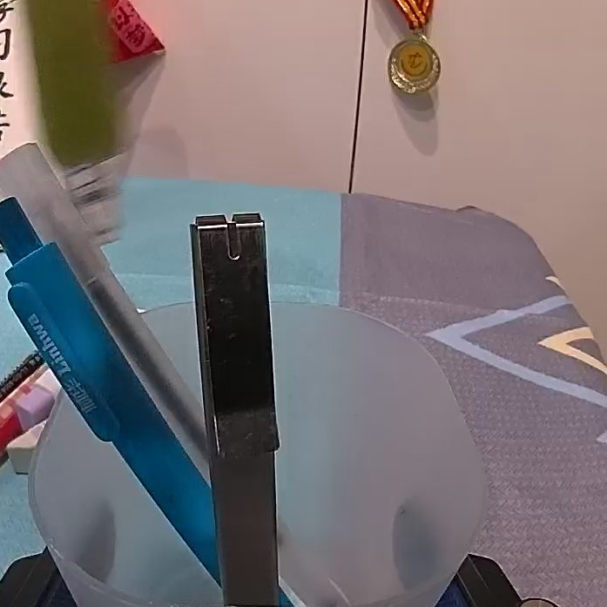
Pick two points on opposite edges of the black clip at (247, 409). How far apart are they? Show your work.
Actual span: about 1.1 cm
Opposite edges: (205, 413), (275, 408)
Apparent span = sqrt((275 - 205)^2 + (413 - 408)^2) = 70 px
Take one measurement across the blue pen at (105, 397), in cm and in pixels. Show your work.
Actual span: about 1.1 cm
Opposite edges: (80, 413), (138, 377)
Apparent span = sqrt((138 - 80)^2 + (413 - 377)^2) = 68 px
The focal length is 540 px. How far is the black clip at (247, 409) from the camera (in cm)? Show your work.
Depth = focal length * actual span / apparent span = 540 * 1.1 / 70 = 8.5 cm
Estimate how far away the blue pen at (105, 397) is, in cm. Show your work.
Depth = focal length * actual span / apparent span = 540 * 1.1 / 68 = 8.7 cm
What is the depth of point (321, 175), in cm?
61.1
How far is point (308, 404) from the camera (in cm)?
12.6
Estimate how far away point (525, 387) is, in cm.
24.0
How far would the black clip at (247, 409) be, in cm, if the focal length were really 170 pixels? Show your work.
Depth = focal length * actual span / apparent span = 170 * 1.1 / 70 = 2.7 cm
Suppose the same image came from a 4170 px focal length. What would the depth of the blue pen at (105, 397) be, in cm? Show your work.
Depth = focal length * actual span / apparent span = 4170 * 1.1 / 68 = 67.5 cm
